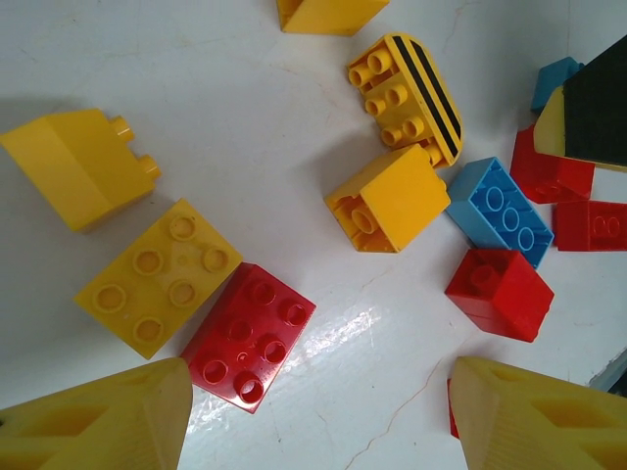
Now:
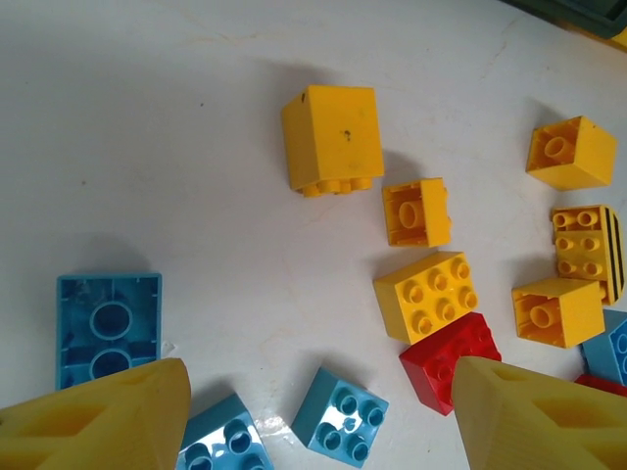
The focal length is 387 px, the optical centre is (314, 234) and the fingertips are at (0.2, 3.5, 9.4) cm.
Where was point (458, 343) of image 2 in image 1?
[229, 320]
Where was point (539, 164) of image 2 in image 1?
[289, 12]
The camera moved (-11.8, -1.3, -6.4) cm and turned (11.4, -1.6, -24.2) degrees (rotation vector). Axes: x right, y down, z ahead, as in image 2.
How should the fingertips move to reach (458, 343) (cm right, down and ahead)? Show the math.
In image 1: (229, 320)
Lens distortion: small
With the camera's turn undone = (229, 320) rotated by (-11.4, 1.6, 24.2) degrees = (190, 359)
Disparity in x = 190 - 458 = -268 px
Pixels from centre = 190 - 314 = -124 px
Depth = (focal length * move right - pixels from centre * move ahead) / disparity = (387 * (-11.8) - (-124) * (-6.4)) / (-268) = (-4566.6 - 793.6) / (-268) = -5360.2 / (-268) = 20.0 cm
Right of the camera ~ 7.6 cm
Down from the camera ~ 5.7 cm
Offset = (right, down, depth) - fingertips = (7.6, 5.7, 20.0) - (0.2, 3.5, 9.4) = (7.4, 2.2, 10.6) cm
If I closed now, would that point be between the fingertips? no
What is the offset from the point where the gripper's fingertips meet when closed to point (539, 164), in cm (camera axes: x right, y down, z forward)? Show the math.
In image 1: (289, 12)
Lens distortion: small
With the camera's turn undone = (289, 12) rotated by (-11.4, 1.6, 24.2) degrees = (371, 113)
Disparity in x = 371 - 539 = -168 px
Pixels from centre = 371 - 314 = 57 px
Depth = (focal length * move right - pixels from centre * move ahead) / disparity = (387 * (-11.8) - 57 * (-6.4)) / (-168) = (-4566.6 - (-364.8)) / (-168) = -4201.8 / (-168) = 25.0 cm
Right of the camera ~ 14.7 cm
Down from the camera ~ -4.6 cm
Offset = (right, down, depth) - fingertips = (14.7, -4.6, 25.0) - (0.2, 3.5, 9.4) = (14.5, -8.1, 15.6) cm
If I closed now, would that point be between the fingertips? no
